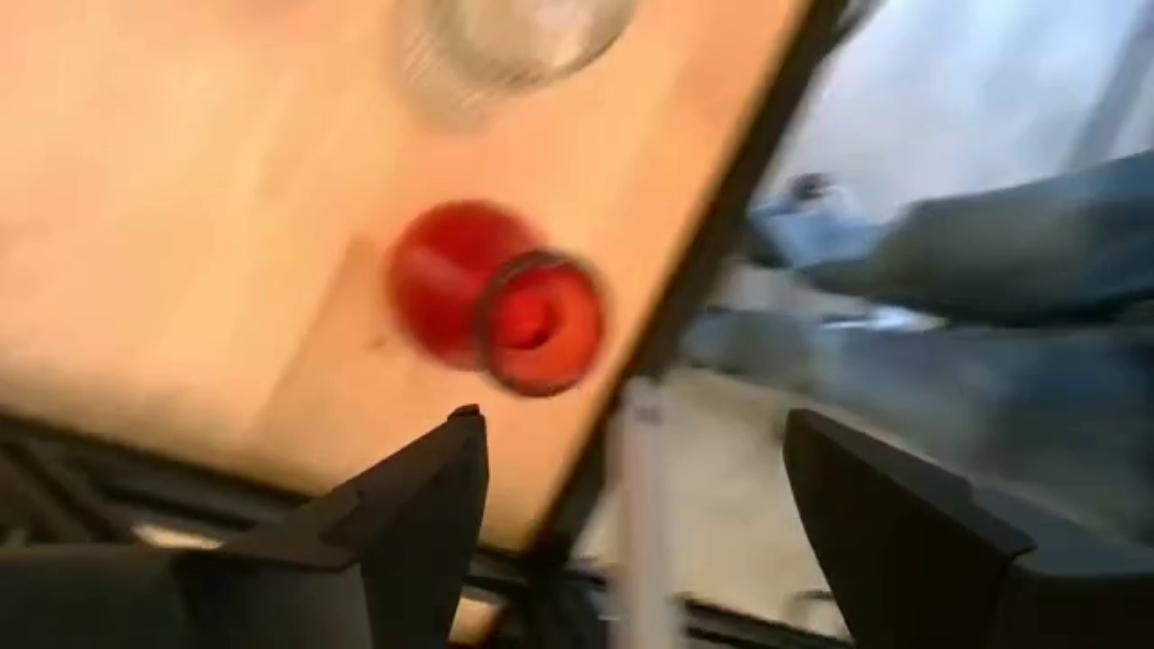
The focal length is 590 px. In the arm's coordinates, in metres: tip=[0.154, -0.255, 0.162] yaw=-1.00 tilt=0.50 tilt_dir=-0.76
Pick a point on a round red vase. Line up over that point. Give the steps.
Round red vase: at (496, 298)
Spot straight below the gripper: (497, 342)
Error right in the image ≈ 0.001 m
Error up in the image ≈ 0.012 m
Image right, in the arm's axes = (cos(yaw), sin(yaw)) = (cos(-1.00), sin(-1.00)) = (0.540, -0.841)
Image up, in the arm's axes = (-sin(yaw), cos(yaw)) = (0.841, 0.540)
Move = error right × image right + error up × image up = 0.001 × (0.540, -0.841) + 0.012 × (0.841, 0.540) = (0.011, 0.006) m
New position = tip + move = (0.154, -0.255) + (0.011, 0.006) = (0.165, -0.249) m
Length of the move = √(0.011² + 0.006²) = 0.013 m
Lined up before the move (within 0.02 m)? 0.013 < 0.02, so yes
